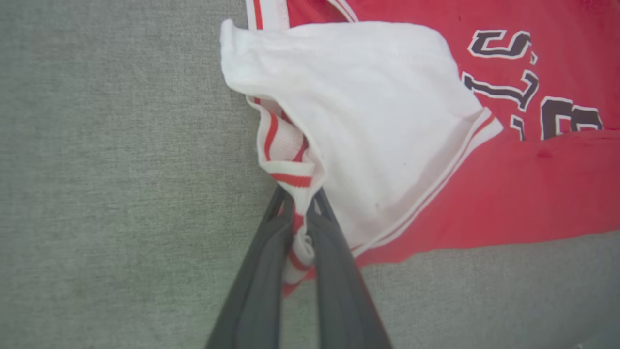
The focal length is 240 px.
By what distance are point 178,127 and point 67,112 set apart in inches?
2.20

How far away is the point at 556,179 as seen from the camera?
0.175 meters

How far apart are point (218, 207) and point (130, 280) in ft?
0.185

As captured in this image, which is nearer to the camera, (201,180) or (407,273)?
(201,180)

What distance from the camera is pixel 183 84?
0.127m

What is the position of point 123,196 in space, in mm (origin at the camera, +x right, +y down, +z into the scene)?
(-93, 15, 117)

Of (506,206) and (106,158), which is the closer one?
(106,158)

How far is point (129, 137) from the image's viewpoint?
0.119 meters

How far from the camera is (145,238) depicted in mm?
118

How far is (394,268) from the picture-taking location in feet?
0.479

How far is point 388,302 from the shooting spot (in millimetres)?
146

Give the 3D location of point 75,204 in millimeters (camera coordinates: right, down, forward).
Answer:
(-116, 19, 113)

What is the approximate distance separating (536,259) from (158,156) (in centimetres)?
26.9

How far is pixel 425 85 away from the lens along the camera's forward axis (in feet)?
0.471

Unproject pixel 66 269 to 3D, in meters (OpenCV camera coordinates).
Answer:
(-0.120, 0.051, 0.110)

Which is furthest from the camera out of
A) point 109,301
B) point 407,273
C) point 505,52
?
point 505,52

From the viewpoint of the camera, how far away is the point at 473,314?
16.0cm

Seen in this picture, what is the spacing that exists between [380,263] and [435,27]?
161 mm

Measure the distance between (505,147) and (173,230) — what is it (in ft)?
0.719

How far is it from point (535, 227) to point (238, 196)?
21.6 centimetres

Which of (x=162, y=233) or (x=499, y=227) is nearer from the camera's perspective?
(x=162, y=233)

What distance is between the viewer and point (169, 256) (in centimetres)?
12.0

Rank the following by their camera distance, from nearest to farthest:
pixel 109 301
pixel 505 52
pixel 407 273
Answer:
1. pixel 109 301
2. pixel 407 273
3. pixel 505 52
